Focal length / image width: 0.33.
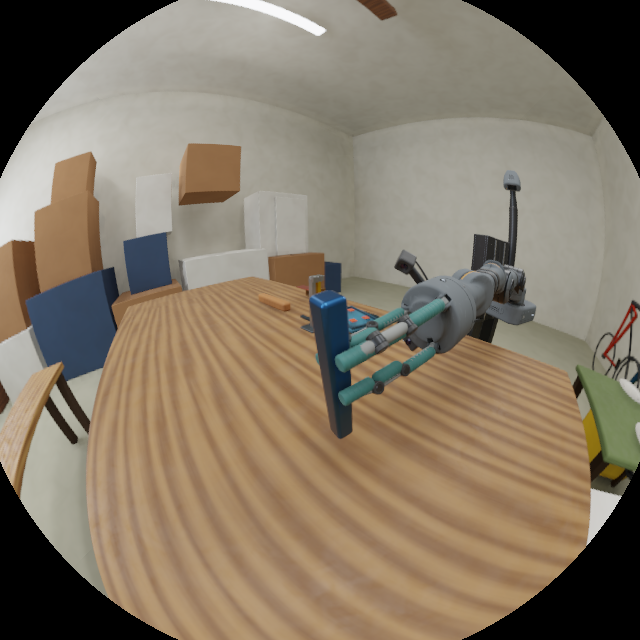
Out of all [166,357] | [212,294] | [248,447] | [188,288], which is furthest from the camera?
[188,288]

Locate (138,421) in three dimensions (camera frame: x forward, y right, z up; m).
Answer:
(0.313, -0.412, -0.230)

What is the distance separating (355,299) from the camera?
408.8 centimetres

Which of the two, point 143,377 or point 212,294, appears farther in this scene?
point 212,294

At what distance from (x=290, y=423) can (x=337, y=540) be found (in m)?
0.239

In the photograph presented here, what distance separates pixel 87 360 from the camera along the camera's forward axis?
1.475 m

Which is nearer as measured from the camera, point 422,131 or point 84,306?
point 84,306

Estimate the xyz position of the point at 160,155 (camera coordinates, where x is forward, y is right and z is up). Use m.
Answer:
(2.059, -2.724, 2.810)

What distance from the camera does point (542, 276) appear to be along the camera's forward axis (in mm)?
2545

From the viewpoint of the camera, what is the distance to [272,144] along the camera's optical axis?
338.0 cm

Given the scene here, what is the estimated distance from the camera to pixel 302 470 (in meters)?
0.277

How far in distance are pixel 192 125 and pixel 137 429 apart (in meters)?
4.657

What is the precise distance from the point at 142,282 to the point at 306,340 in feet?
9.210

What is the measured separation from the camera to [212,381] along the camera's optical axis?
0.483 metres

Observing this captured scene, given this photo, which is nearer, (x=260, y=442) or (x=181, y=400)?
(x=260, y=442)

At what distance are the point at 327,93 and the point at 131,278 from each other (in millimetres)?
5005

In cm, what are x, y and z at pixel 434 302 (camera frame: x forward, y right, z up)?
(20.9, 12.6, 1.9)

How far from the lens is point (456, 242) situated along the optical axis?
153.57 inches

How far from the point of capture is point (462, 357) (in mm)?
558

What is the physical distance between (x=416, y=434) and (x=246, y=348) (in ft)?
1.775

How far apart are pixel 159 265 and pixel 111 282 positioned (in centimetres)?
82.2

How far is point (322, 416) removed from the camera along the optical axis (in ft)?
1.285

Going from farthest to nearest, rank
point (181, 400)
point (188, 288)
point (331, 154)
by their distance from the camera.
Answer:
1. point (331, 154)
2. point (188, 288)
3. point (181, 400)
